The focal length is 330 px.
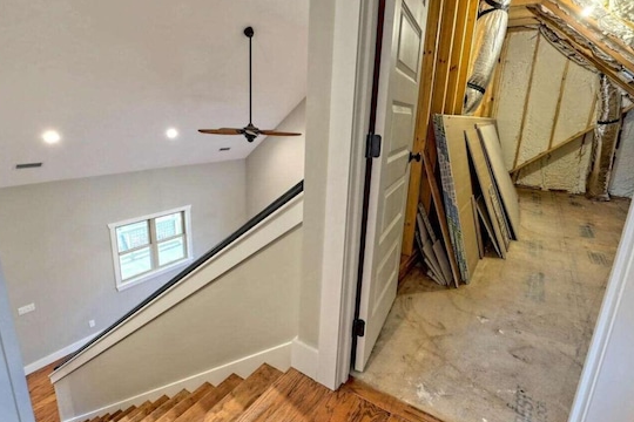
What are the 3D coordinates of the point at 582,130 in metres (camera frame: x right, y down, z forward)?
(3.66, -1.12, 4.62)

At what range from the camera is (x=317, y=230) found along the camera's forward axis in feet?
4.27

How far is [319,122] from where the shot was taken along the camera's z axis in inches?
46.6

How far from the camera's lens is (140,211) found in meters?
5.42

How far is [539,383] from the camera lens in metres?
1.54

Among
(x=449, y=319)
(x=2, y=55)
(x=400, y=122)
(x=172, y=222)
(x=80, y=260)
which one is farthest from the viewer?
(x=172, y=222)

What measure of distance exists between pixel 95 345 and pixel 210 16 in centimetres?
308

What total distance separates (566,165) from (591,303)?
11.8 ft

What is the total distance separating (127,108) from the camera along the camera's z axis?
3.73m

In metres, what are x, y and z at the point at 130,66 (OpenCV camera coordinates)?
(-1.87, -1.46, 3.19)

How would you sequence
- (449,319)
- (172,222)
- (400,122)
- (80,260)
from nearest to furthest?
(400,122)
(449,319)
(80,260)
(172,222)

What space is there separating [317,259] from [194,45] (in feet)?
10.1

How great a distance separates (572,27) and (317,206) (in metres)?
4.05

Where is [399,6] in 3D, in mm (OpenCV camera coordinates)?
(292, -728, 1151)

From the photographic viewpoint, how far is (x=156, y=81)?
11.7ft

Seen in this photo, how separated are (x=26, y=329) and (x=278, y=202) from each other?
16.6 feet

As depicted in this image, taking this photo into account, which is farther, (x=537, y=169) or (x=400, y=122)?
(x=537, y=169)

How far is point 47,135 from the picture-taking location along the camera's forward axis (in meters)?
3.46

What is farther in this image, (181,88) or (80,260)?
(80,260)

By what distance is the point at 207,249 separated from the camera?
22.1 feet

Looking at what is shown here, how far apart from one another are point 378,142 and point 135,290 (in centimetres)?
582

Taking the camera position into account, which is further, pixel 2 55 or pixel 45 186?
pixel 45 186

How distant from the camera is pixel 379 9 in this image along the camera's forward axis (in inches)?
43.5
